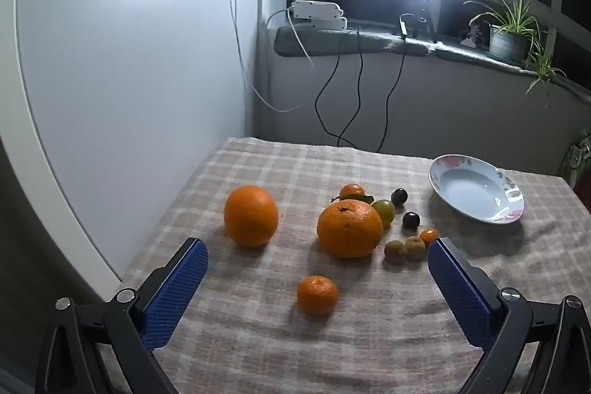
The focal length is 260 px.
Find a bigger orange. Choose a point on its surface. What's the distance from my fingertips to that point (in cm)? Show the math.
Where the fingertips would meet: at (317, 232), depth ~ 13.1 cm
Bigger orange: at (350, 227), depth ~ 27.3 cm
Ahead = object depth - fingertip depth = 27.3 - 13.1 = 14.2 cm
Right of the fingertips ~ 3.4 cm
Down from the fingertips ~ 3.3 cm
Straight-line distance = sqrt(ahead**2 + right**2 + down**2) = sqrt(14.2**2 + 3.4**2 + 3.3**2) = 15.0 cm
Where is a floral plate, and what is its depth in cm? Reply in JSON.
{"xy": [481, 190], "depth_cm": 40.1}
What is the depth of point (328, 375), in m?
0.174
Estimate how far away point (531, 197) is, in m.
0.397
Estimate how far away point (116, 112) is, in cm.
23.1
